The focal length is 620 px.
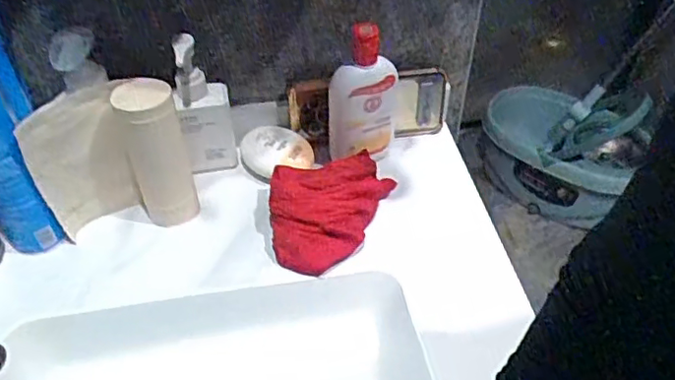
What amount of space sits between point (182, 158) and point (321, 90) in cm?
15.8

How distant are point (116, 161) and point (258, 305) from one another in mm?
187

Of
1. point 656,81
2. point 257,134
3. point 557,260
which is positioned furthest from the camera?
point 557,260

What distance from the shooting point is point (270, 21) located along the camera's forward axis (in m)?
0.558

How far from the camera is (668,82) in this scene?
160.2 centimetres

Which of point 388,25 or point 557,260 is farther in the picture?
point 557,260

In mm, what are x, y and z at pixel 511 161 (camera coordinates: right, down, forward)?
(458, -74, 1624)

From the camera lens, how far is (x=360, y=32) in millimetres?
575

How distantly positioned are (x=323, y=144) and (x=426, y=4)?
17.8cm

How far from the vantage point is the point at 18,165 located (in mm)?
494

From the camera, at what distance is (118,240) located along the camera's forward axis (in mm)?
583

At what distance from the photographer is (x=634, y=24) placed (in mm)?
1509

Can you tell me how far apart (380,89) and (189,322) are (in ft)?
0.900

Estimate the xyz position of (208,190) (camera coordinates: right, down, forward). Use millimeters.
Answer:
(-129, 0, 614)

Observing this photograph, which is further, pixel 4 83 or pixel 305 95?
pixel 305 95

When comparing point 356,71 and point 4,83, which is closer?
point 4,83

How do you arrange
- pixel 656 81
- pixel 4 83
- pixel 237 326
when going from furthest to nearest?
pixel 656 81, pixel 237 326, pixel 4 83

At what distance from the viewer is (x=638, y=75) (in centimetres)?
164.0

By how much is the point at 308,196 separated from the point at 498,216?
1.174 meters

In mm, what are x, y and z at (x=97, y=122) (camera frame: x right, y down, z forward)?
(-207, -58, 531)

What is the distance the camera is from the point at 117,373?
1.800ft

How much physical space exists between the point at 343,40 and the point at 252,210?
0.186 m

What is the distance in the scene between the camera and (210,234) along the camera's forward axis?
59.1 cm
